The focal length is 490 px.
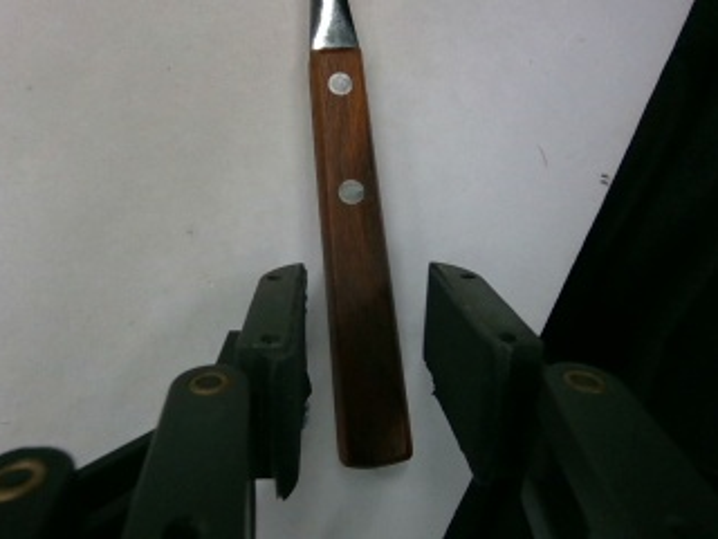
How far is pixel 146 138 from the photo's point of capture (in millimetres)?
120

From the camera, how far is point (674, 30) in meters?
0.138

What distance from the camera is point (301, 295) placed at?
0.346ft

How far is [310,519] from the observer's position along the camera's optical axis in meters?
0.113

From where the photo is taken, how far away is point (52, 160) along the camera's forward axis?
117 millimetres

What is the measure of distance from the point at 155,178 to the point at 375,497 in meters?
0.094

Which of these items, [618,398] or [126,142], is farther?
[126,142]

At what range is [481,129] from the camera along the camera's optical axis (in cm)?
12.9

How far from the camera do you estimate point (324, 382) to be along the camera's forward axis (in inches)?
4.61

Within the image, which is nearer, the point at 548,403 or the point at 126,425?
the point at 548,403

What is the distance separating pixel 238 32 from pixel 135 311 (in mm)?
77

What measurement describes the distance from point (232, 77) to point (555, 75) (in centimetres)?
8.6

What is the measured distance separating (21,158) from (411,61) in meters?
0.103

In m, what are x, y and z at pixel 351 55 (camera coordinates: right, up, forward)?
(-0.002, 0.053, 0.119)

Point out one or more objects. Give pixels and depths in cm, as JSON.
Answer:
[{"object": "handle", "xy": [353, 259], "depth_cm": 11.2}]

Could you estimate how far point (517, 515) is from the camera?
4.45 inches

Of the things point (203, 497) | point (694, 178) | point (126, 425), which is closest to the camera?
point (203, 497)

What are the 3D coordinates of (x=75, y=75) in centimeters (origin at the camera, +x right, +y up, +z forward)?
(-7.3, 5.0, 12.0)
